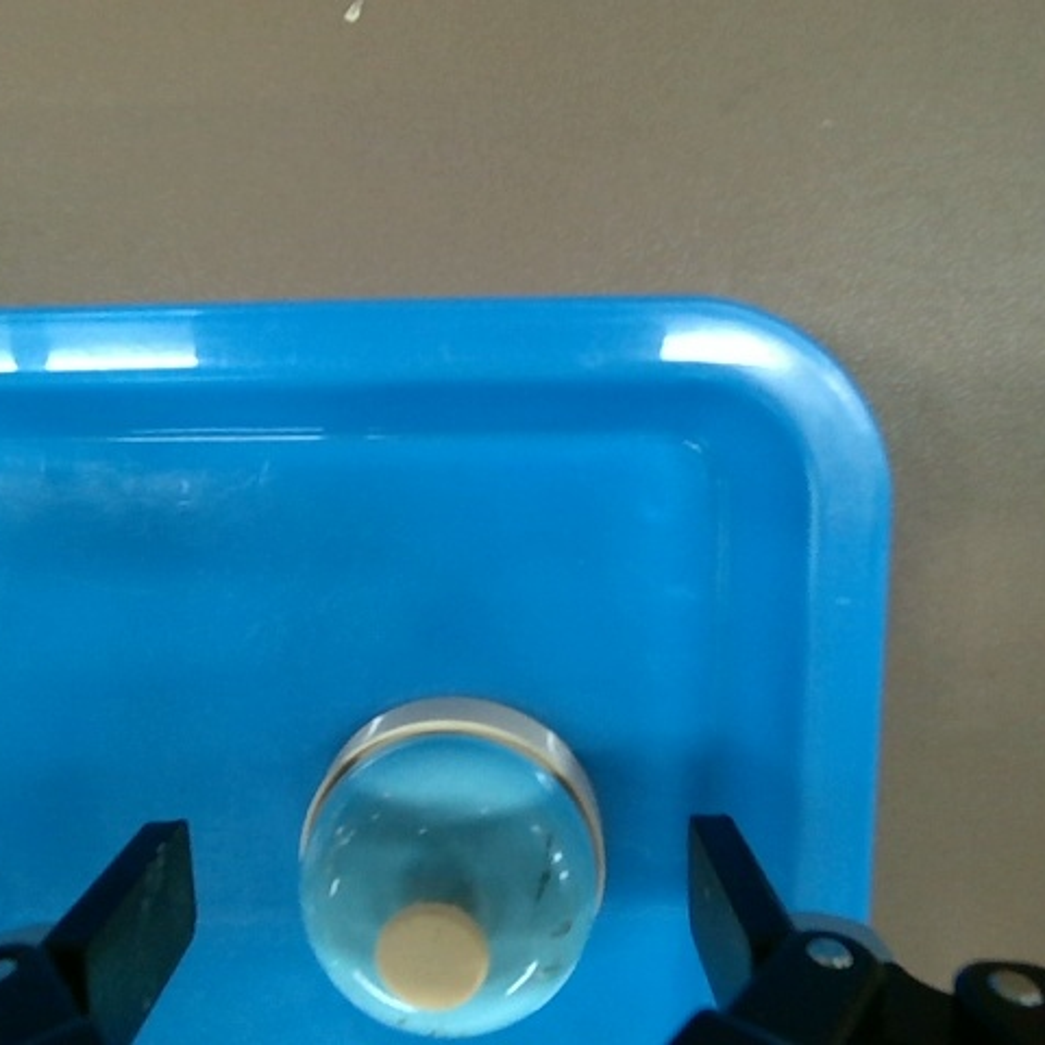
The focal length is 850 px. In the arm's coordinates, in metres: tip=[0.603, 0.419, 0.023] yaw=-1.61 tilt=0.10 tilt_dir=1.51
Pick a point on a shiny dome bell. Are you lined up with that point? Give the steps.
Shiny dome bell: at (453, 867)
Where the gripper would land: (439, 832)
Offset right in the image ~ 0.004 m
Offset up in the image ~ 0.001 m
Image right, in the arm's axes = (cos(yaw), sin(yaw)) = (cos(-1.61), sin(-1.61)) = (-0.039, -0.999)
Image up, in the arm's axes = (-sin(yaw), cos(yaw)) = (0.999, -0.039)
Move = offset right * image right + offset up * image up = 0.004 * (-0.039, -0.999) + 0.001 * (0.999, -0.039) = (0.001, -0.004) m
New position = tip + move = (0.603, 0.419) + (0.001, -0.004) = (0.604, 0.415) m
Length of the move = sqrt(0.001**2 + (-0.004)**2) = 0.004 m
Lined up (within 0.02 m)? 0.004 < 0.02, so yes
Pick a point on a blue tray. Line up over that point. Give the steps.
Blue tray: at (227, 545)
Where the gripper would land: (439, 832)
Offset right in the image ~ -0.049 m
Offset up in the image ~ 0.054 m
Image right, in the arm's axes = (cos(yaw), sin(yaw)) = (cos(-1.61), sin(-1.61)) = (-0.039, -0.999)
Image up, in the arm's axes = (-sin(yaw), cos(yaw)) = (0.999, -0.039)
Move = offset right * image right + offset up * image up = -0.049 * (-0.039, -0.999) + 0.054 * (0.999, -0.039) = (0.056, 0.047) m
New position = tip + move = (0.603, 0.419) + (0.056, 0.047) = (0.659, 0.466) m
Length of the move = sqrt(0.056**2 + 0.047**2) = 0.073 m
Lined up before the move (within 0.02 m)? 0.073 >= 0.02, so no
